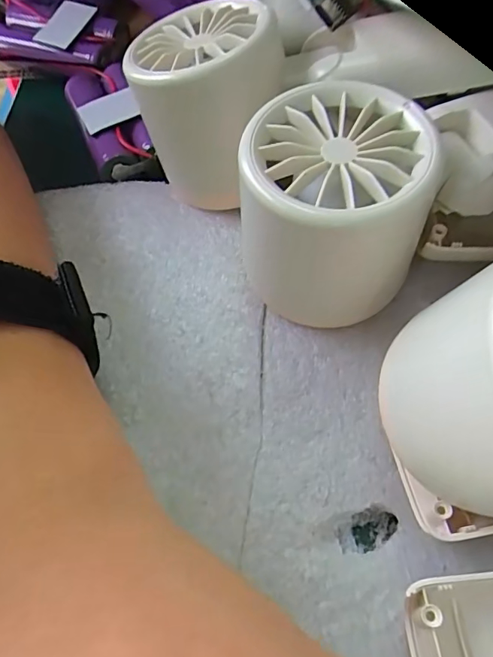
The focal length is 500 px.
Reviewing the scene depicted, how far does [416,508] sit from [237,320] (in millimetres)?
80

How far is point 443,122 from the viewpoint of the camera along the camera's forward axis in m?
0.156

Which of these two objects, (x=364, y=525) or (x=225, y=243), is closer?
(x=364, y=525)

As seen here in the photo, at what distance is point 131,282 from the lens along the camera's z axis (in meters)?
0.183

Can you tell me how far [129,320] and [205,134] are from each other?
0.244 ft

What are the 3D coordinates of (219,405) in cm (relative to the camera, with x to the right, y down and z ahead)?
(-0.9, 2.4, 15.7)

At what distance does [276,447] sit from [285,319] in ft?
0.143

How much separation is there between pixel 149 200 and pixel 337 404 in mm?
114

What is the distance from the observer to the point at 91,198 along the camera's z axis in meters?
0.212

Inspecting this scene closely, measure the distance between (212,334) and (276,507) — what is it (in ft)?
0.195

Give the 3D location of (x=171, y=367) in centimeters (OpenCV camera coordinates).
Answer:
(-2.5, 1.3, 16.6)

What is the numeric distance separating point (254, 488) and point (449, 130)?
127mm

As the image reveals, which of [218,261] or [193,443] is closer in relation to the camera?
[193,443]

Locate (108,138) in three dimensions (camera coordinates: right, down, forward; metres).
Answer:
(-0.059, -0.082, 0.214)

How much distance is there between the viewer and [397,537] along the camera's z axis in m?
0.138

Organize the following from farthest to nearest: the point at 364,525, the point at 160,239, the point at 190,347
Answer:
the point at 160,239 > the point at 190,347 > the point at 364,525

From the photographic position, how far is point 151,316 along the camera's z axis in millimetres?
176

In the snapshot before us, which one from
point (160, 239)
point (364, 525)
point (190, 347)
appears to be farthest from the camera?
point (160, 239)

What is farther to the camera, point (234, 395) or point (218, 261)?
point (218, 261)

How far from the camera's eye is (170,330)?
0.172 m

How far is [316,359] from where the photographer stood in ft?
0.532

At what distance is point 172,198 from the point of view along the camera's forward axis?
0.204m

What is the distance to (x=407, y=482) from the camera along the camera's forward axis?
0.129 metres
